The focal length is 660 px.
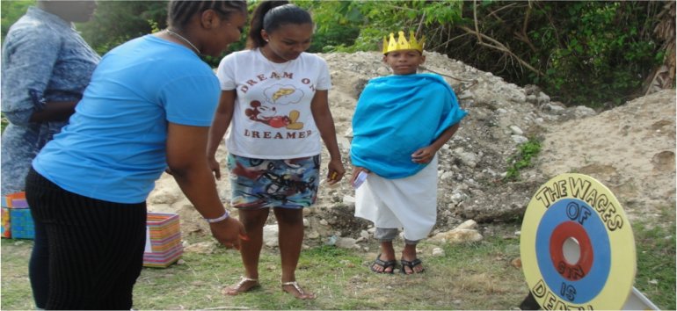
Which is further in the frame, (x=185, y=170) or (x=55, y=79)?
(x=55, y=79)

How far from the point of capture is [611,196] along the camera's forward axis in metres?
2.70

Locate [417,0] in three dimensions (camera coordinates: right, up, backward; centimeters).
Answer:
(97, 190, -805)

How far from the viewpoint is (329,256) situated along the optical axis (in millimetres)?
4629

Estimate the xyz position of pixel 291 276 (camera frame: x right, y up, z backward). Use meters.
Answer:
(-0.27, -0.69, -3.77)

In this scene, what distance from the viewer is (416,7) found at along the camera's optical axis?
8.46m

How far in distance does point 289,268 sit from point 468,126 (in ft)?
10.9

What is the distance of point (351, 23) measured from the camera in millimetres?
9727

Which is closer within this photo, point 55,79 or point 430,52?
point 55,79

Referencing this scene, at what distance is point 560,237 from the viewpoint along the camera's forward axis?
120 inches

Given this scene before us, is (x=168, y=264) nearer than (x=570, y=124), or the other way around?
(x=168, y=264)

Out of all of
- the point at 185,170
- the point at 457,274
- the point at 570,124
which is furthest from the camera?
the point at 570,124

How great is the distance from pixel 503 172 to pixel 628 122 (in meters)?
1.20

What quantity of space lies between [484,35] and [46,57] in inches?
278

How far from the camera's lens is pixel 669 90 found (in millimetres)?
6488

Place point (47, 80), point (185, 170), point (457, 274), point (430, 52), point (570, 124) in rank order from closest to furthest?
point (185, 170)
point (47, 80)
point (457, 274)
point (570, 124)
point (430, 52)

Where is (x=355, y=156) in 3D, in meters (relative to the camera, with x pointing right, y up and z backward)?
(0.11, -0.01, -4.27)

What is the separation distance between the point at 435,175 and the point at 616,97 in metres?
5.29

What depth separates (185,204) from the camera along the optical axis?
17.7ft

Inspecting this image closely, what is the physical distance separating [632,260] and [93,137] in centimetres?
206

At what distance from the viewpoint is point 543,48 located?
908 cm

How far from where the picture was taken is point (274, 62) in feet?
11.3

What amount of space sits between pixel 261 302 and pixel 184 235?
1.64m
